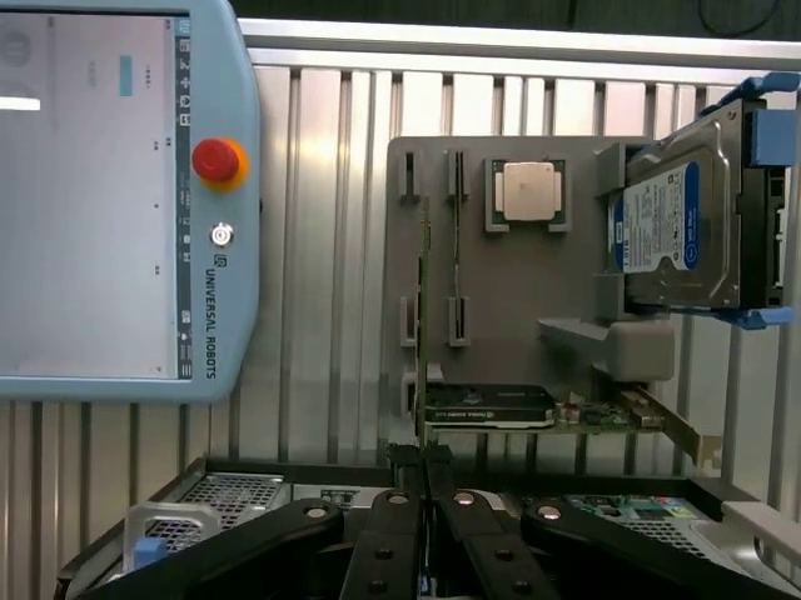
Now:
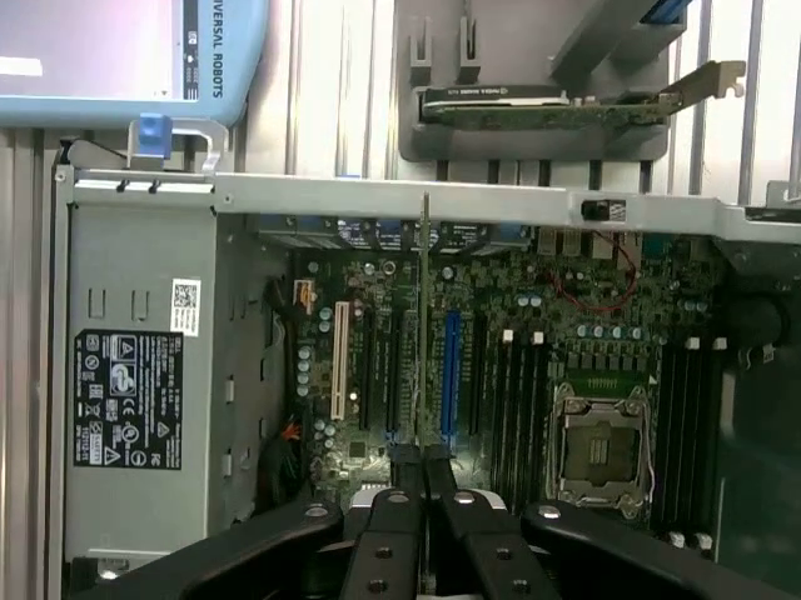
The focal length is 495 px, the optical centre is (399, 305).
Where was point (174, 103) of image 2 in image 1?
[169, 382]
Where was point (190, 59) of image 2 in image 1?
[184, 337]
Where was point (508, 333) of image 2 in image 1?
out of view
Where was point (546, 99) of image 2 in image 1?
[531, 423]
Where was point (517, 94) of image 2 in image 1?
[502, 417]
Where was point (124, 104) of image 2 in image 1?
[117, 384]
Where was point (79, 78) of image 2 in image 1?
[74, 355]
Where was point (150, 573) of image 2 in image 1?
on the gripper
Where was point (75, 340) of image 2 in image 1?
out of view
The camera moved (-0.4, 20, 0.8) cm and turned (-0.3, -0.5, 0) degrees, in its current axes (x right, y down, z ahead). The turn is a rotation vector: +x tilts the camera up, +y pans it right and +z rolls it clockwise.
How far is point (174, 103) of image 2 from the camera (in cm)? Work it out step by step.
Same point in image 1: (169, 382)
Lens distortion: small
With the camera's turn undone = (169, 382) rotated by (0.3, 0.5, 0) degrees = (174, 379)
Disparity in y = 379 - 103 = 276 px
Pixels from centre = 379 - 305 = 74 px
Depth = (focal length * move down - pixels from centre * move ahead) / disparity = (495 * 20 - 74 * 0.8) / 276 = (9900 - 59.2) / 276 = 9840.8 / 276 = 35.7 cm
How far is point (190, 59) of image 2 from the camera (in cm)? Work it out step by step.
Same point in image 1: (184, 337)
Lens distortion: small
With the camera's turn undone = (184, 337) rotated by (0.3, 0.5, 0) degrees = (189, 334)
Disparity in y = 334 - 59 = 275 px
Pixels from centre = 334 - 305 = 29 px
Depth = (focal length * move down - pixels from centre * move ahead) / disparity = (495 * 20 - 29 * 0.8) / 275 = (9900 - 23.2) / 275 = 9876.8 / 275 = 35.9 cm
